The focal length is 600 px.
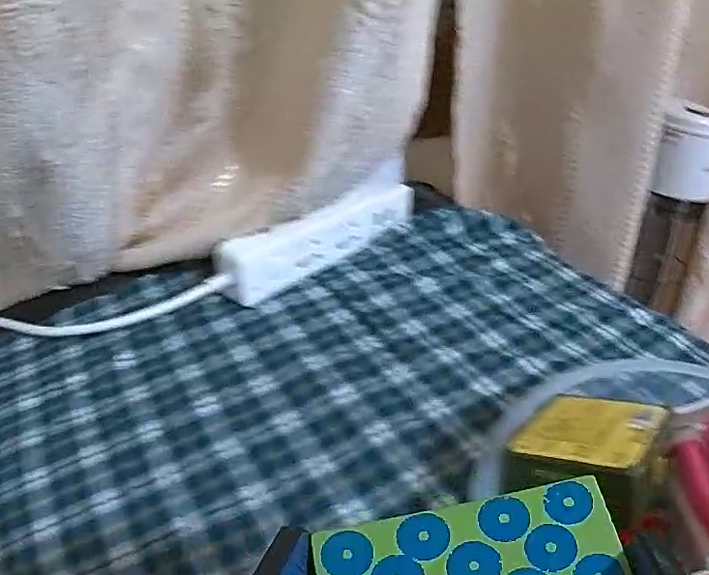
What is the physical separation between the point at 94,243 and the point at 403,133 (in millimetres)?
254

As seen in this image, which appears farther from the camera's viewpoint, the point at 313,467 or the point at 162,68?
the point at 162,68

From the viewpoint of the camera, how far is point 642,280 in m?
0.673

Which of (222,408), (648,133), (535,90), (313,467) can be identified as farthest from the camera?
(535,90)

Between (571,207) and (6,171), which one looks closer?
(6,171)

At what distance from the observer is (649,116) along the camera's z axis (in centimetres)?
51.1

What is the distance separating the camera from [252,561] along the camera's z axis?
9.85 inches

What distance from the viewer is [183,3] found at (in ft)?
1.316

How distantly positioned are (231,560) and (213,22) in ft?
1.288

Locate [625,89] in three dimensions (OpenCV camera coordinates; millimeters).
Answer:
(248, -200, 508)

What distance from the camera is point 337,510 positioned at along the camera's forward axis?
0.273 metres

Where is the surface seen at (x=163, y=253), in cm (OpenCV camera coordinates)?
(-15.3, -3.0, 46.2)

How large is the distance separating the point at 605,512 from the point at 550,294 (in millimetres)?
354

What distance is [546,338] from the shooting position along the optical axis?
0.389m

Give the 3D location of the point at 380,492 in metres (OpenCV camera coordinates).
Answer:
(0.011, 0.100, 0.281)

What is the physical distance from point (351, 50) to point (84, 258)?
0.813ft

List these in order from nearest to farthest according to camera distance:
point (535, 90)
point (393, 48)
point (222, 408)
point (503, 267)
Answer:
point (222, 408), point (393, 48), point (503, 267), point (535, 90)

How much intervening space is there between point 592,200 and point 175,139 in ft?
1.341

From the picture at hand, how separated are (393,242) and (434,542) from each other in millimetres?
422

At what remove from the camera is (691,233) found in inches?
25.27

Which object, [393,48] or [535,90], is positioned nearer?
[393,48]

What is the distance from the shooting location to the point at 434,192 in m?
0.623

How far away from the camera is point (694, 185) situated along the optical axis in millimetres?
586
